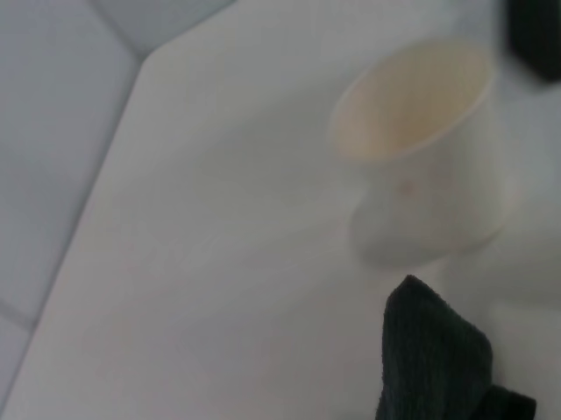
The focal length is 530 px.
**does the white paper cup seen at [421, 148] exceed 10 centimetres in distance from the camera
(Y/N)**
Y

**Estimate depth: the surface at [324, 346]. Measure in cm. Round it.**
About 27 centimetres.

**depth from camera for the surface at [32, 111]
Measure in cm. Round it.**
About 49 centimetres from the camera.

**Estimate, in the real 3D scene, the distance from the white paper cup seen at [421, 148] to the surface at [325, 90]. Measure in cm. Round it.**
They're about 22 centimetres apart.

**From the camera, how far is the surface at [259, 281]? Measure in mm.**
329 millimetres.

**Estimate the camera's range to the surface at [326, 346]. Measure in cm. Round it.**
Estimated at 27 centimetres.

